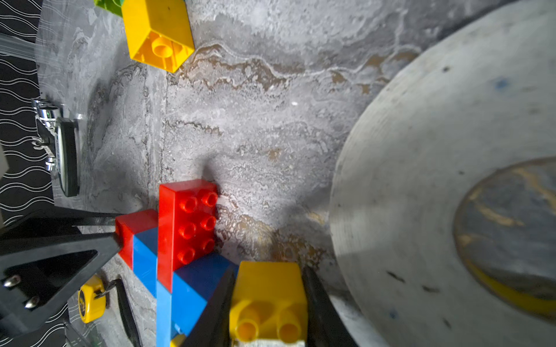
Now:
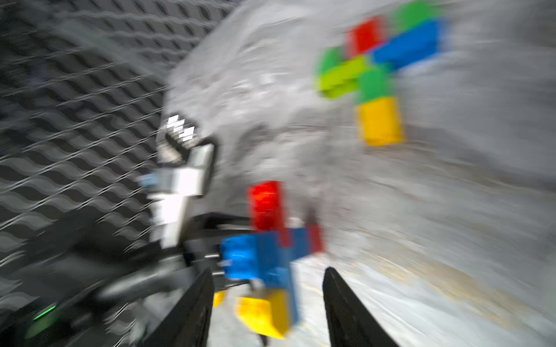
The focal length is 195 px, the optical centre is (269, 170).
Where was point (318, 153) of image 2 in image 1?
[139, 101]
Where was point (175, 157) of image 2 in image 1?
[51, 150]
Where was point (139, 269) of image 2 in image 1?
out of view
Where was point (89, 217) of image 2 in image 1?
moved
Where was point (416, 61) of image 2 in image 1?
out of view
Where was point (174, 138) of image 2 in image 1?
[45, 127]
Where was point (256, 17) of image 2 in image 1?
out of view
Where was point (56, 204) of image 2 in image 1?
out of view
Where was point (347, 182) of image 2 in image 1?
[163, 131]
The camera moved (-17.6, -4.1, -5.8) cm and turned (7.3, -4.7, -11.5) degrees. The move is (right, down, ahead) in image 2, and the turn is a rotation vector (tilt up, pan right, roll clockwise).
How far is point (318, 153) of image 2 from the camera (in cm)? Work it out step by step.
In image 1: (139, 101)
Lens distortion: small
With the camera's turn undone = (139, 101) rotated by (-7.3, 4.7, 11.5) degrees = (178, 110)
Shift in x = 178 - 318 = -140 px
Pixels from centre = 178 - 269 = -91 px
Depth = (focal length · move right - pixels from centre · move ahead) / shift = (195 · (-17.6) - (-91) · (-5.8)) / (-140) = (-3432 - 527.8) / (-140) = -3959.8 / (-140) = 28.3 cm
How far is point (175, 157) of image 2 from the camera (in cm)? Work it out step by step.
In image 1: (51, 150)
Lens distortion: small
With the camera's turn undone = (51, 150) rotated by (-7.3, 4.7, 11.5) degrees = (92, 138)
Shift in x = 92 - 175 = -83 px
Pixels from centre = 92 - 269 = -177 px
Depth = (focal length · move right - pixels from centre · move ahead) / shift = (195 · (-17.6) - (-177) · (-5.8)) / (-83) = (-3432 - 1026.6) / (-83) = -4458.6 / (-83) = 53.7 cm
